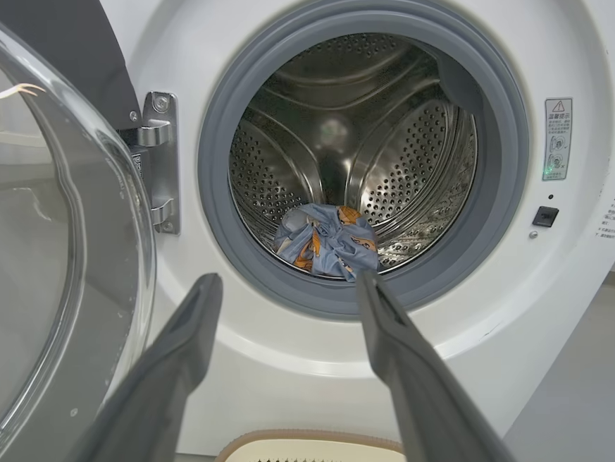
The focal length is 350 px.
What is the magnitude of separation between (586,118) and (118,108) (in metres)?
0.374

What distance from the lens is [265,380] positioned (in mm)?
411

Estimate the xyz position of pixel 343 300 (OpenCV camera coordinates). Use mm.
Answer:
(42, 83, 409)

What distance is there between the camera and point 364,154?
1.916 ft

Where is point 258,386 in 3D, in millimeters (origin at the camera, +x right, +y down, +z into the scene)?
(-60, 188, 417)

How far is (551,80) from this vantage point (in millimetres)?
277

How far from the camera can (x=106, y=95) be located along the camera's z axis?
0.200m

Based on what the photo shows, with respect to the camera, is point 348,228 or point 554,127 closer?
point 554,127

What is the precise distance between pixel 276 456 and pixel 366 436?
0.378ft

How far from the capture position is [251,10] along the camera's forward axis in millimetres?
245

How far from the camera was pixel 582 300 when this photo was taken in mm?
370

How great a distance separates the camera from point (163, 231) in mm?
324

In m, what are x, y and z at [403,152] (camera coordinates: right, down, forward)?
(0.160, -0.131, 0.572)

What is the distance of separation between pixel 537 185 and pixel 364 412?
334 millimetres

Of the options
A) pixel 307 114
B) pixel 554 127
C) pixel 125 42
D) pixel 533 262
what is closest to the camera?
pixel 125 42

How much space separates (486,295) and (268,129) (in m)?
0.398

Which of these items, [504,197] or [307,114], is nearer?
[504,197]

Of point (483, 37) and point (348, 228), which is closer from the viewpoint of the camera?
point (483, 37)

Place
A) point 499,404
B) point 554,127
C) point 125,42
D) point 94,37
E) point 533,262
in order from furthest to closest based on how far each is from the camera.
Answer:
1. point 499,404
2. point 533,262
3. point 554,127
4. point 125,42
5. point 94,37

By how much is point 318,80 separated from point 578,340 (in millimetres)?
907

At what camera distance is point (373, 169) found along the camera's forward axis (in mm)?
593

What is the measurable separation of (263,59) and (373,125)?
0.333 m

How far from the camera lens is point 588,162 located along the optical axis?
30.9cm
